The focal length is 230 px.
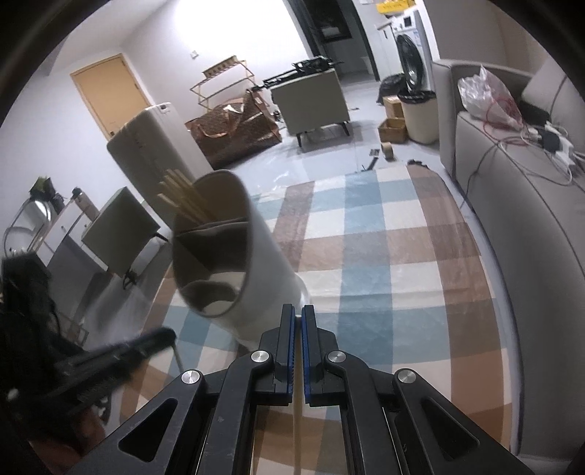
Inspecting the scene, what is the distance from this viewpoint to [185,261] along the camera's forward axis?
228 mm

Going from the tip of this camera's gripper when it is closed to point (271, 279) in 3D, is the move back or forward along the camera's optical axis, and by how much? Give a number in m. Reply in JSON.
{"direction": "forward", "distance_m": 0.071}

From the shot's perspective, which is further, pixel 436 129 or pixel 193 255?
pixel 436 129

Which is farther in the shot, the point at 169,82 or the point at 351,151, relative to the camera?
the point at 169,82

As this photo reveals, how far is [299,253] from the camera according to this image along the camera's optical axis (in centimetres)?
34.6

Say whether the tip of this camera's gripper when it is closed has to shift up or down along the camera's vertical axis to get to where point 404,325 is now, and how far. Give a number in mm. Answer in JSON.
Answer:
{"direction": "down", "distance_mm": 43}

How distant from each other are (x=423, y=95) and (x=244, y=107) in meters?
1.32

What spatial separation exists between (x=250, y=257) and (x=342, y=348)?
147 millimetres

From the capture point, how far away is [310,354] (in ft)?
0.27

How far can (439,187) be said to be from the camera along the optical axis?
0.33 meters

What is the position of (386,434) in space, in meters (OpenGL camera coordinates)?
(0.023, -0.048, -0.042)

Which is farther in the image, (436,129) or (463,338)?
(436,129)

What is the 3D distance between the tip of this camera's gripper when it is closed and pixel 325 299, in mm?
156

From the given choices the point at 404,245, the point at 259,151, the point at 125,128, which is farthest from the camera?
the point at 259,151

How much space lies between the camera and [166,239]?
1.32m

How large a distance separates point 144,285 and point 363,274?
1339 millimetres

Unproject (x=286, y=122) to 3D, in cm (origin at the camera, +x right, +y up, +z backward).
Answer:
(-8.8, 88.9, -134.9)

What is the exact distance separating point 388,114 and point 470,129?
43.52 inches

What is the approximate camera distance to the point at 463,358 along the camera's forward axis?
0.17m

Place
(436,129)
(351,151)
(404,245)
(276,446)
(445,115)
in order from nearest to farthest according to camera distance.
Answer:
(276,446), (404,245), (445,115), (436,129), (351,151)

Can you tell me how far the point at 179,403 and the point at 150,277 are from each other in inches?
54.84

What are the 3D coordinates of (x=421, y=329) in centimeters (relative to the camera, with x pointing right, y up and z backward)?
(13.4, -8.3, -21.1)

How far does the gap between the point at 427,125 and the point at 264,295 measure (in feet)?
4.18

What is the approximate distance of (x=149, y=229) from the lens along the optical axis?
3.873 ft

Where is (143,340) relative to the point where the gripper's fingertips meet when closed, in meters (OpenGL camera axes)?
(-0.127, -0.034, -0.011)

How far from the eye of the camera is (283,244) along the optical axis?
1.220ft

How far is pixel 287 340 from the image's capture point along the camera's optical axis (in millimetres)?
90
